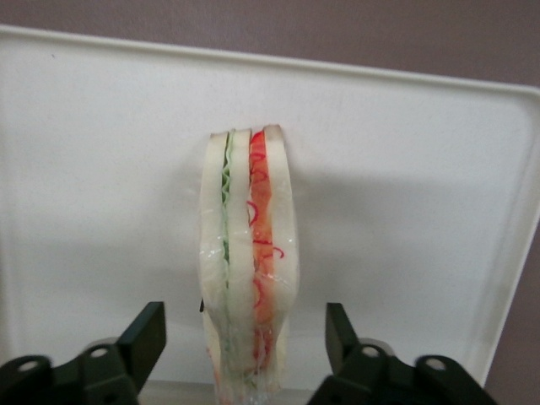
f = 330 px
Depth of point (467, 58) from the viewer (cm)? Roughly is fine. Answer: 20 centimeters
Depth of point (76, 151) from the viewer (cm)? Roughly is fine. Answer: 21 centimeters
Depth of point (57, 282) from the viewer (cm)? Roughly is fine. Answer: 24 centimeters
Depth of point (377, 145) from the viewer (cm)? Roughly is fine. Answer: 22 centimeters
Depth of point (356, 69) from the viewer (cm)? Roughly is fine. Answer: 20 centimeters
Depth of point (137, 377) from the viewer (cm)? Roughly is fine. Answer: 12 centimeters
